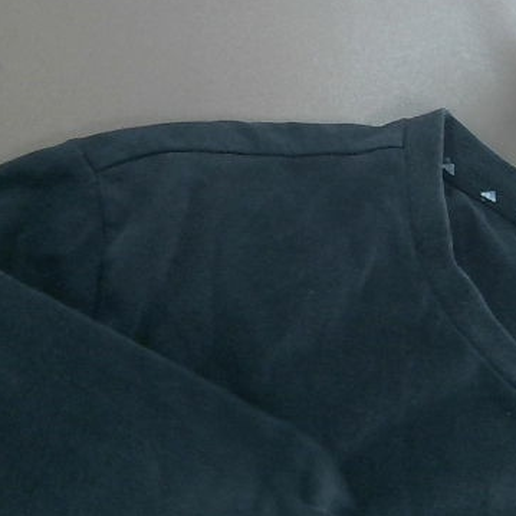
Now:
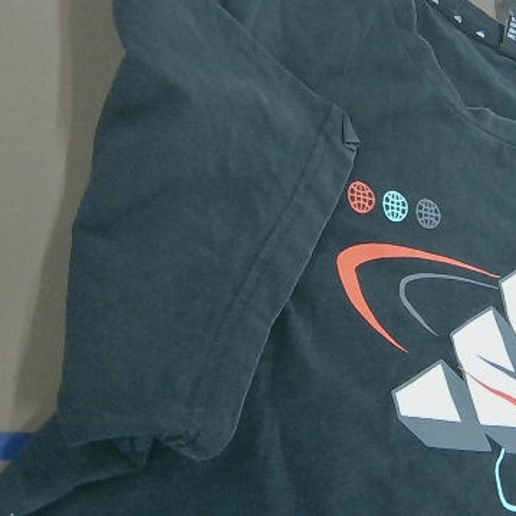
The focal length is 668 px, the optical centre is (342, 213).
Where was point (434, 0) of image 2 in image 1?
[489, 197]
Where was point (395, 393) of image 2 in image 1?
out of view
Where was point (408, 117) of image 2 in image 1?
[436, 420]
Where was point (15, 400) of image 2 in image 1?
out of view
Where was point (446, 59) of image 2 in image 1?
[507, 297]
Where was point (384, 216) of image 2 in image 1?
out of view
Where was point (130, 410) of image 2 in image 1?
out of view
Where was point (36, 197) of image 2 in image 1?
out of view
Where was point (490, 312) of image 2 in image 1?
out of view
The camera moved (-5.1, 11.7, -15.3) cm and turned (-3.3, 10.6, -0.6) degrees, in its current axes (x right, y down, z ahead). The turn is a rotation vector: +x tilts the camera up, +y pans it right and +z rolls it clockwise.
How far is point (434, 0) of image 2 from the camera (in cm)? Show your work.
In image 1: (489, 197)
Lens distortion: small
Without the rotation = (489, 197) rotated by (3.3, -10.6, 0.6) degrees = (364, 160)
Disparity in y = 160 - 0 = 160 px
Pixels from centre = 160 - 213 = -53 px
Depth = (focal length * move down - pixels from centre * move ahead) / disparity = (668 * 11.7 - (-53) * (-15.3)) / 160 = (7815.6 - 810.9) / 160 = 7004.7 / 160 = 43.8 cm
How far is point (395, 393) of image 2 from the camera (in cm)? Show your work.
In image 1: out of view, so can't triangulate
Estimated depth: about 34.0 cm
